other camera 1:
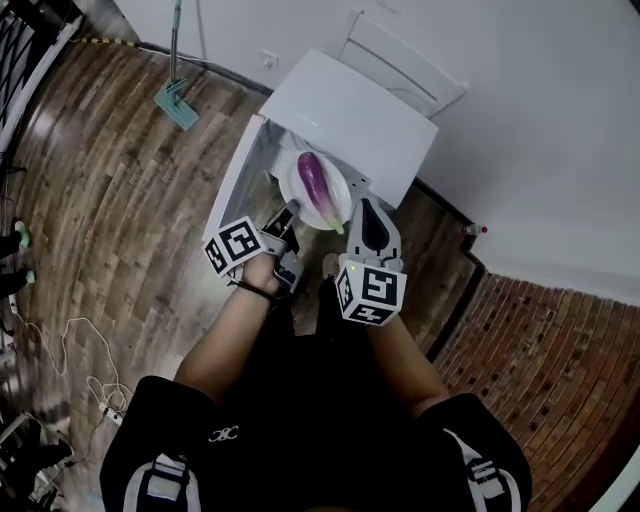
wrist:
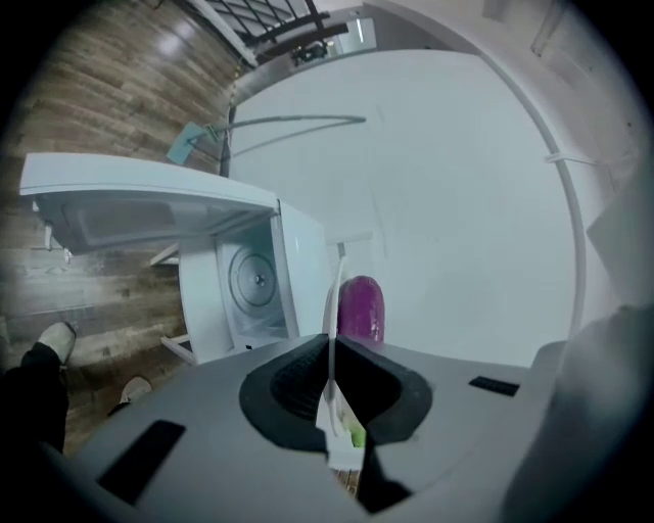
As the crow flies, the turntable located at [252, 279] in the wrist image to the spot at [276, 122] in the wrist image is 89 cm.
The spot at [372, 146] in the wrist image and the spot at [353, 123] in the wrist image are 17 cm apart.
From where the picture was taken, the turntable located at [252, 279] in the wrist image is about 46 cm away.
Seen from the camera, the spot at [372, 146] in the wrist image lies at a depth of 57 cm.
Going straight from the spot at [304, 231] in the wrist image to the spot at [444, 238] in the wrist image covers 52 cm.
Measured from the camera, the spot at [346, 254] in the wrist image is 58 cm away.
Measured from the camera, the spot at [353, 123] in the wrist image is 58 cm away.
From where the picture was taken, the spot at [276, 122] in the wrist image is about 68 cm away.
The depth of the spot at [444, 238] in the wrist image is 51 cm.
